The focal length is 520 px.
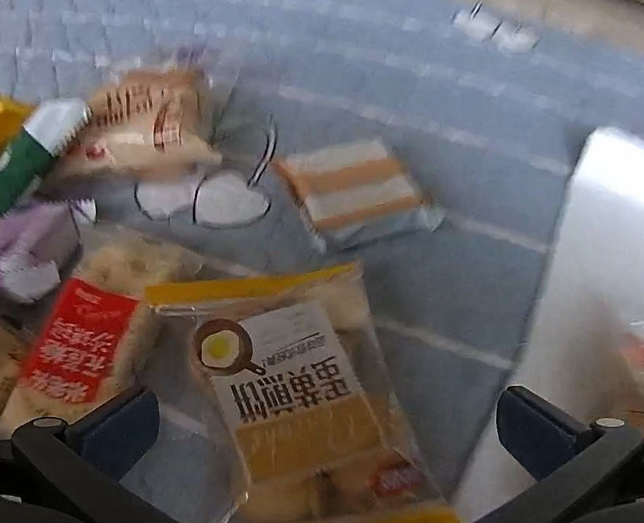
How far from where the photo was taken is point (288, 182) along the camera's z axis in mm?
228

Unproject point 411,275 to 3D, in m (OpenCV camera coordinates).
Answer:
(0.033, 0.005, 0.195)

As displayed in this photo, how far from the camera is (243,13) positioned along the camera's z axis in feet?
1.174

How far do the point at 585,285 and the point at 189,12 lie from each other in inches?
13.18

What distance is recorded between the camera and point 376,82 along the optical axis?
0.288 m

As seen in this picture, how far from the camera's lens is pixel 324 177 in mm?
227

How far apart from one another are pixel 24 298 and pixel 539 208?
0.218 metres

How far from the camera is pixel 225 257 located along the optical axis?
0.200m

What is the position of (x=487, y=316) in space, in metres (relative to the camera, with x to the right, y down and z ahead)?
(0.059, 0.020, 0.182)

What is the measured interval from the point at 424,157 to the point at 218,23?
0.200 meters

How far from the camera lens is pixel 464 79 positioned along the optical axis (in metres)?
0.295

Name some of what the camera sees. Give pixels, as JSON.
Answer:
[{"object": "clear-and-yellow fried-egg-print snack bag", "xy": [303, 396]}]

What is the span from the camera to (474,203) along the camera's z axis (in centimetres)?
22.2

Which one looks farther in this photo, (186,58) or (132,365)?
(186,58)

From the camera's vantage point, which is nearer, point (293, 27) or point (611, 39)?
point (293, 27)

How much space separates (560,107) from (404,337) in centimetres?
19.2

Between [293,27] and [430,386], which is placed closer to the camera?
[430,386]

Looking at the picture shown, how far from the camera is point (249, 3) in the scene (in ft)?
1.213
